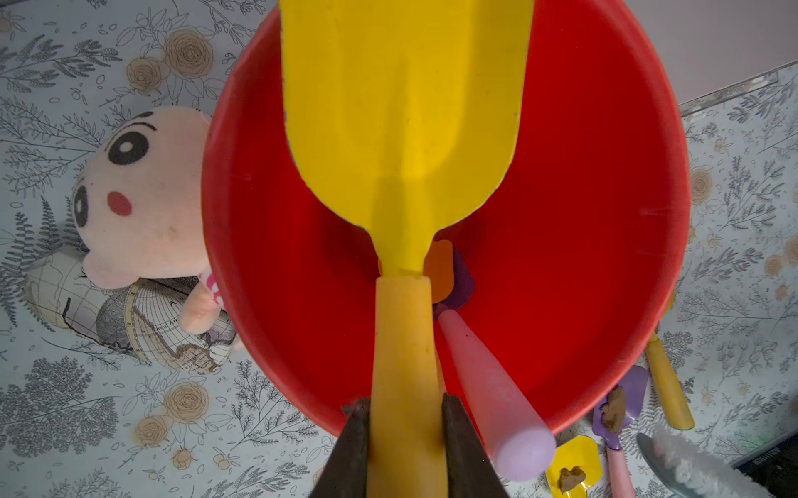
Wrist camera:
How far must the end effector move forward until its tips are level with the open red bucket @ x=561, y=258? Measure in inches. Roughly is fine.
4 in

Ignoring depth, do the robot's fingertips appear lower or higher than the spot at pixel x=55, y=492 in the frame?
higher

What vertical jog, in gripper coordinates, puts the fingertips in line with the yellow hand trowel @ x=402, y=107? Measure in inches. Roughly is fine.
up: 3 in

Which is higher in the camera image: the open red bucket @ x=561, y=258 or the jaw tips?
the open red bucket @ x=561, y=258

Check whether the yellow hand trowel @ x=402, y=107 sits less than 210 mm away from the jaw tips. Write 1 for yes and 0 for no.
1

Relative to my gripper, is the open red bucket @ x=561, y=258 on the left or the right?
right

